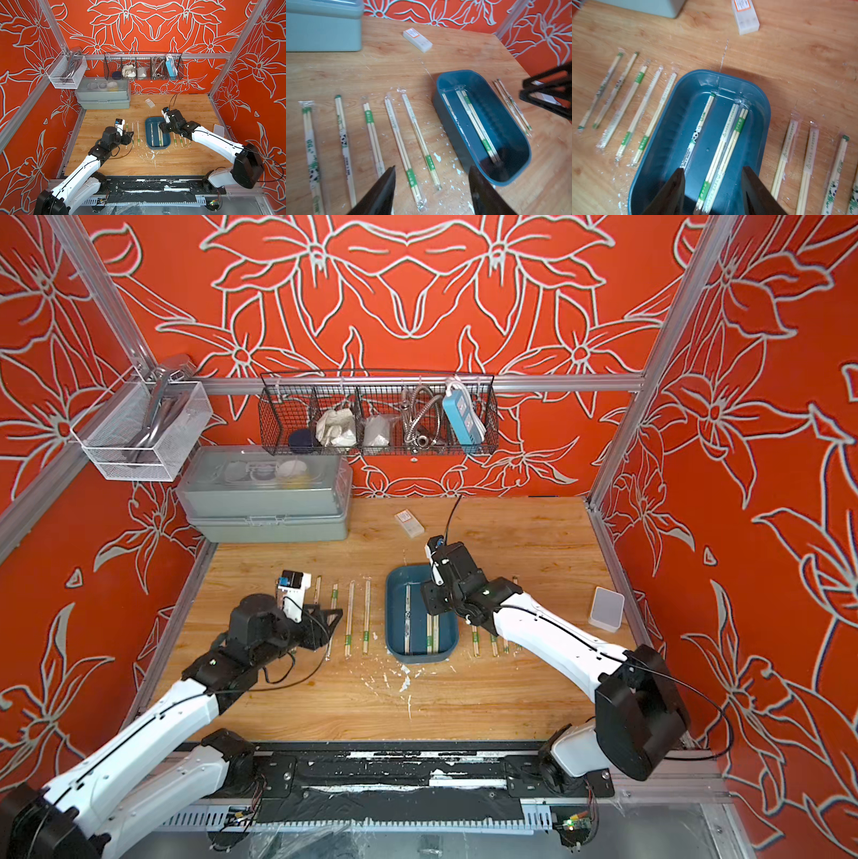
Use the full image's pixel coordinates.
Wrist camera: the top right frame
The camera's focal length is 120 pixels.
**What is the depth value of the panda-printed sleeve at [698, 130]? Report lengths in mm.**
About 244 mm.

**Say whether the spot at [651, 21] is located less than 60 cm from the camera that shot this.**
yes

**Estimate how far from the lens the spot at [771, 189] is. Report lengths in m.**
Looks like 0.213 m.

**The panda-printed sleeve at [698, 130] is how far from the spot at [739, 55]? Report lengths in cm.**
I get 18.7 cm.

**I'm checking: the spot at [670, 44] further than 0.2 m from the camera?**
yes

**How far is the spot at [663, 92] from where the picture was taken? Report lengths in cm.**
Depth: 28.4 cm.

